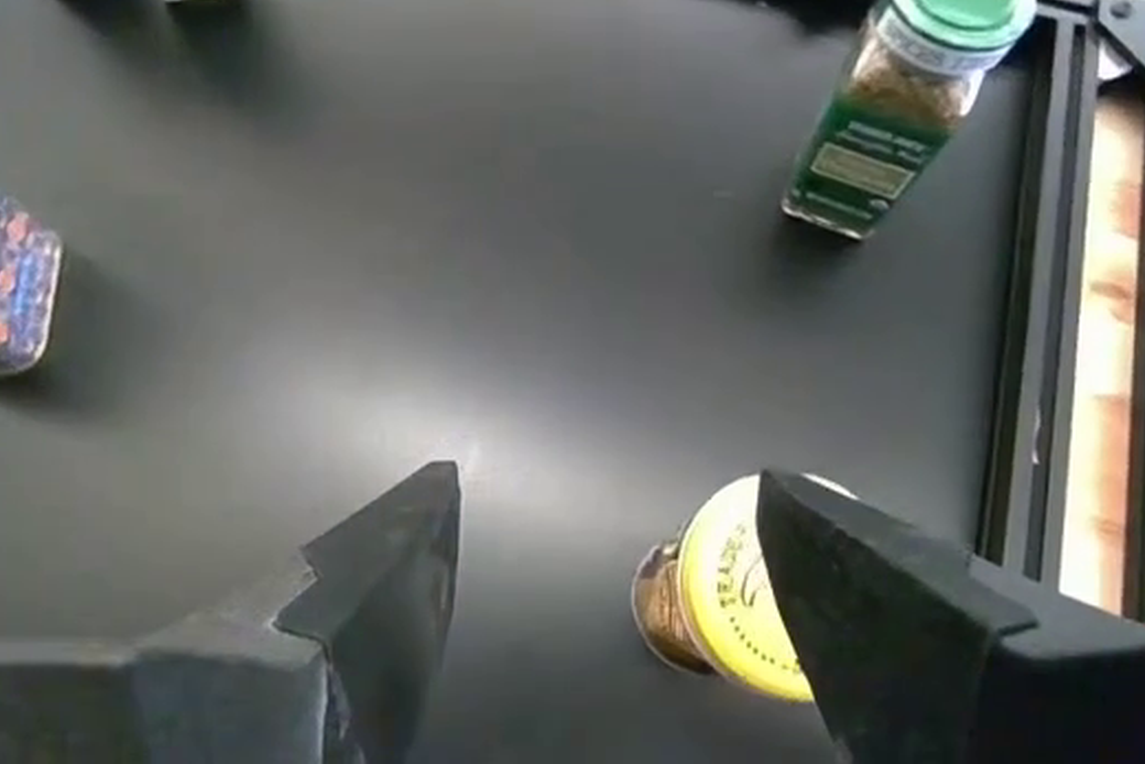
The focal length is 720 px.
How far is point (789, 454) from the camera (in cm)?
28.1
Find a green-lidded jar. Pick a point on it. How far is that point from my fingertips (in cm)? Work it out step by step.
Where the fingertips would meet: at (618, 496), depth ≈ 10.9 cm
Green-lidded jar: at (947, 18), depth ≈ 21.3 cm
Forward = object depth − fingertip depth = 21.3 − 10.9 = 10.4 cm
Right of the fingertips ≈ 10.9 cm
Down from the fingertips ≈ -12.5 cm
Distance = √(forward² + right² + down²) = √(10.4² + 10.9² + (-12.5)²) = 19.6 cm
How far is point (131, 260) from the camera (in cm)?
31.1
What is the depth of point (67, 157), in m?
0.330
